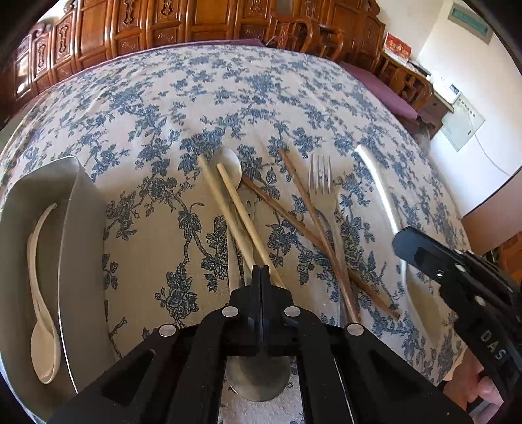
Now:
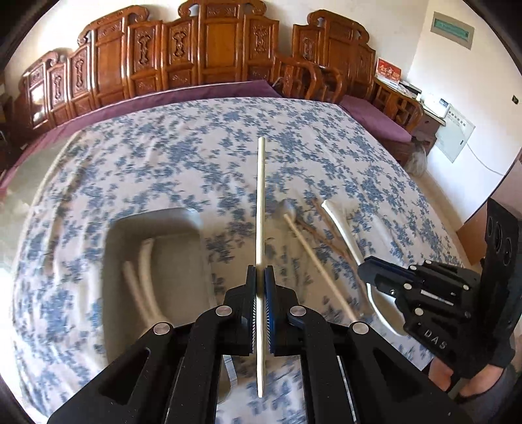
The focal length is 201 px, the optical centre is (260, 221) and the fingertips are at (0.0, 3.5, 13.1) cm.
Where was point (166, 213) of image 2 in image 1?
[59, 167]
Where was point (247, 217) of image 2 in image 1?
[171, 171]
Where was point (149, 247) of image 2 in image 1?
[47, 213]
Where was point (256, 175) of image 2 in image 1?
[203, 116]
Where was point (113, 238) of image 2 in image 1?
[14, 204]
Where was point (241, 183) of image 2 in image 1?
[178, 126]
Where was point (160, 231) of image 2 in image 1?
[61, 192]
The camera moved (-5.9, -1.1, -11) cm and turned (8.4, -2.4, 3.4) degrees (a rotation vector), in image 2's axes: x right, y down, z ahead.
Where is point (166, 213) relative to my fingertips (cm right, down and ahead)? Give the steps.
Same point in image 1: (59, 167)
Lens distortion: too large to triangulate
Estimated depth ≈ 21.8 cm
Right of the camera ≈ -11.1 cm
Down from the camera ≈ -1.0 cm
From the fingertips = (right, down, depth) − fingertips = (-11.1, -1.0, 21.8) − (0.0, 3.5, 13.1) = (-11.1, -4.5, 8.7) cm
Is that point where the fingertips would close? no
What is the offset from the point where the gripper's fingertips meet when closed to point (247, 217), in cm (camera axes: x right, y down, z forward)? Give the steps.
Same point in image 1: (171, 171)
Lens distortion: too large to triangulate
Estimated depth ≈ 28.7 cm
Right of the camera = (x − centre x) × depth / focal length = (247 − 260) × 28.7 / 201 = -1.9 cm
Down from the camera = (y − centre y) × depth / focal length = (217 − 221) × 28.7 / 201 = -0.6 cm
From the fingertips = (right, down, depth) − fingertips = (-1.9, -0.6, 28.7) − (0.0, 3.5, 13.1) = (-1.9, -4.1, 15.6) cm
Is that point where the fingertips would close? no
